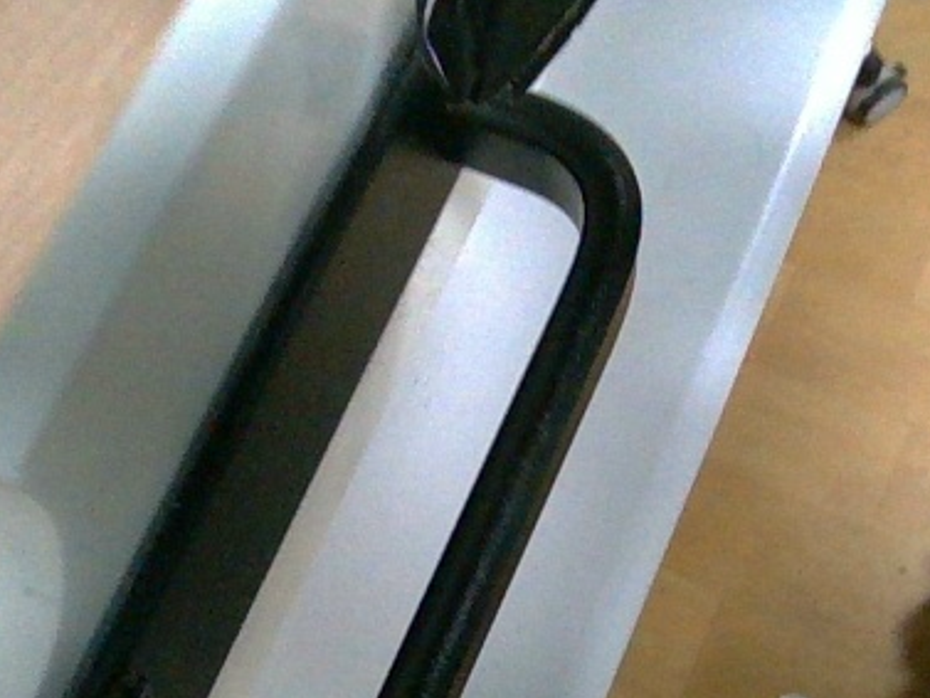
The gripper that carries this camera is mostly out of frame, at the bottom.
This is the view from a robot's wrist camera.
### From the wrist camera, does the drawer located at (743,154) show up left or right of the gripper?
Right.

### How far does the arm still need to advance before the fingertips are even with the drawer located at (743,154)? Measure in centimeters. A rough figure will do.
22 centimeters.

